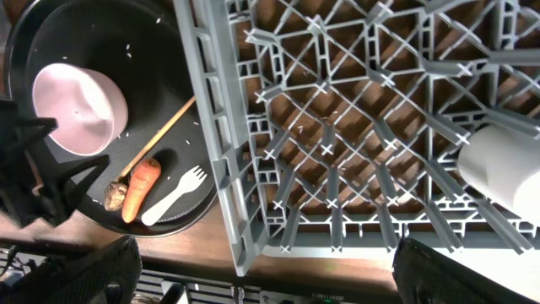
please estimate depth for the surface at 219,132
Use mm. A rough figure will do. Use a full sentence.
The distance from the camera to the surface at 219,132 comes out to 293 mm.
How far does the surface at 75,242 lie from the point of view of this shot (mm)? A rough figure will do. Use a full sentence.
Measured from the camera, the surface at 75,242 is 518 mm away.
From where the camera is, is the surface at 269,61 the more distant one compared to the surface at 155,219?
No.
Could you estimate how far the surface at 474,144 is from the camera (mm)? A rough figure will do. Use a full sentence.
In camera coordinates, the surface at 474,144 has a depth of 262 mm.
How far does the camera sit from the surface at 141,95 (mm)? A rough figure will do. Use a full sentence.
The distance from the camera to the surface at 141,95 is 373 mm.
